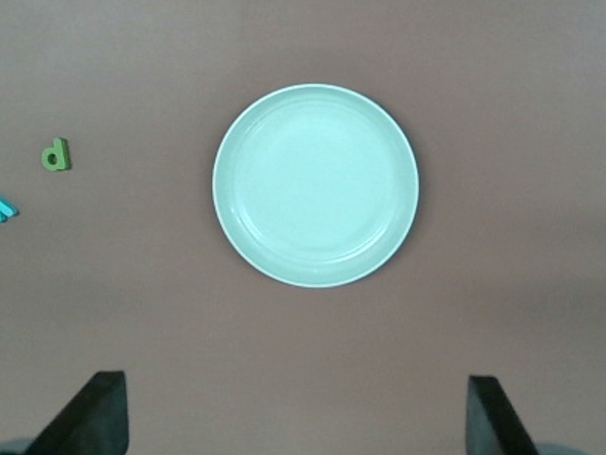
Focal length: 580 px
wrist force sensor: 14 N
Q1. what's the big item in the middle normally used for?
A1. serving or eating food

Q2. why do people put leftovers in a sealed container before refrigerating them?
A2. It keeps the food fresh longer and stops smells from spreading.

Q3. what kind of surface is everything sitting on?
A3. a plain brownish-grey flat surface

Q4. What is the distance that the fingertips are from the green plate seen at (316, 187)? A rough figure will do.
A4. about 16 inches

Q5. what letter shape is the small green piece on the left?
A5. lowercase d

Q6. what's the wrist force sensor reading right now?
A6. The wrist force sensor reads 14 N.

